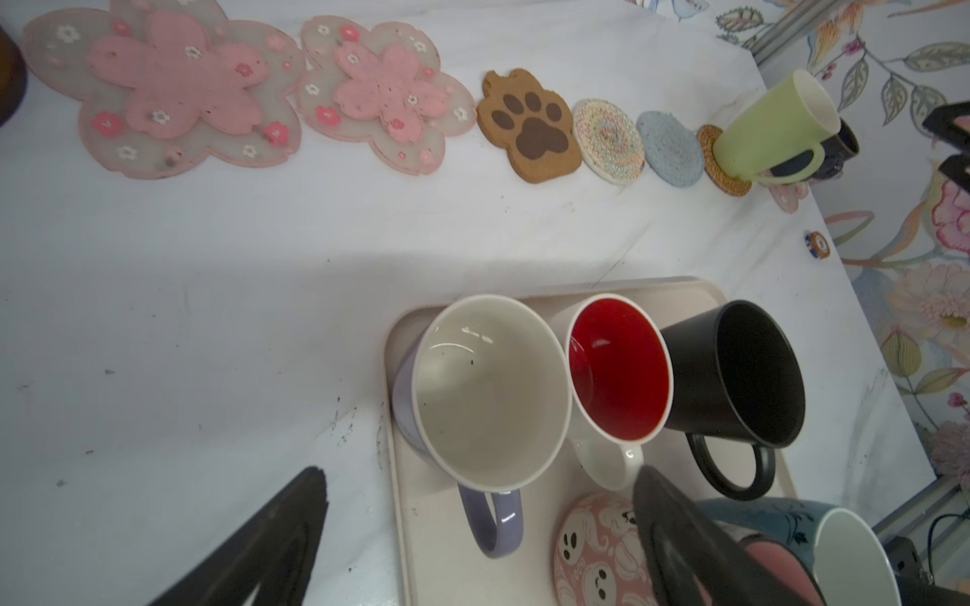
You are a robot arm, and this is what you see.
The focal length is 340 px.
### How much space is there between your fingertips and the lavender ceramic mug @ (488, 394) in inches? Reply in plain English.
Looks like 6.3 inches.

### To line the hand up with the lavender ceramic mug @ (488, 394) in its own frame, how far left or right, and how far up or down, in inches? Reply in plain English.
You'd move 0.3 inches right and 3.4 inches down.

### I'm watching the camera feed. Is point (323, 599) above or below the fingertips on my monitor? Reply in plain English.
In the frame, point (323, 599) is below the fingertips.

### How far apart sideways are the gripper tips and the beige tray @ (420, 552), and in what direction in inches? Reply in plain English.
My estimate is 1.4 inches left.

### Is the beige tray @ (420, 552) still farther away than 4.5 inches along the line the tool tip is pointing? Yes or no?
No

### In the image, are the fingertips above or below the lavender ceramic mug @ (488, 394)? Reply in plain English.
In the image, the fingertips are below the lavender ceramic mug @ (488, 394).

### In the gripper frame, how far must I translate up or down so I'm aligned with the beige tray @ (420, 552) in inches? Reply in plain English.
Just 5.4 inches down.

